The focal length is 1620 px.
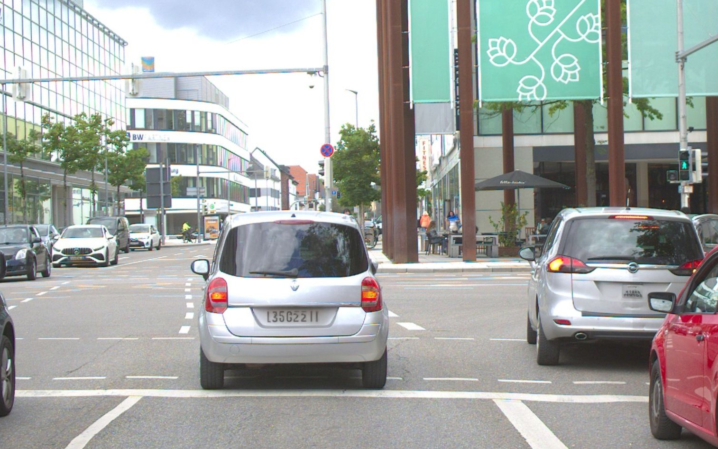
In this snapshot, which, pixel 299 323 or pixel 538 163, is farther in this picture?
pixel 538 163

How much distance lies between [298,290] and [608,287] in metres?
4.04

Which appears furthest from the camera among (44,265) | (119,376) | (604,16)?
(604,16)

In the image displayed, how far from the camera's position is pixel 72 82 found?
47894 mm

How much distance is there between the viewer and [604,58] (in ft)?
156

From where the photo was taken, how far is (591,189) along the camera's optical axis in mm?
62635

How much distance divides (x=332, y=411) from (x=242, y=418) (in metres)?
0.75

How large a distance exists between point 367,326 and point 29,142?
219 feet

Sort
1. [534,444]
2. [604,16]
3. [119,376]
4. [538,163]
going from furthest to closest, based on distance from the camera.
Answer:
[538,163]
[604,16]
[119,376]
[534,444]

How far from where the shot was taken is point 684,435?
11.1 meters

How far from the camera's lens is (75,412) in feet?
42.3

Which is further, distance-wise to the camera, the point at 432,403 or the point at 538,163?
the point at 538,163

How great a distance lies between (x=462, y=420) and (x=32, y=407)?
3.54 metres

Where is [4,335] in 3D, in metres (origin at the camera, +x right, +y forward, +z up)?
(-2.56, 11.77, -0.79)

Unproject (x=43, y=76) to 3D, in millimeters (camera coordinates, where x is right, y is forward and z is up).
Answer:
(-9331, 48339, 4344)

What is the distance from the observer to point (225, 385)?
45.5 ft

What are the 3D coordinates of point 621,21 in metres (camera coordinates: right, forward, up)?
(7.69, 47.68, 5.91)

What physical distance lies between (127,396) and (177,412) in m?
0.97

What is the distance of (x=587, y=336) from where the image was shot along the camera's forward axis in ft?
53.2

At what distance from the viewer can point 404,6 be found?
47.4 meters

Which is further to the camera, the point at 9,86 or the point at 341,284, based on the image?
the point at 9,86

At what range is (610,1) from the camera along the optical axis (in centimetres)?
4753

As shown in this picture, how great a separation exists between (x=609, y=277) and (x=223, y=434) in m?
5.76
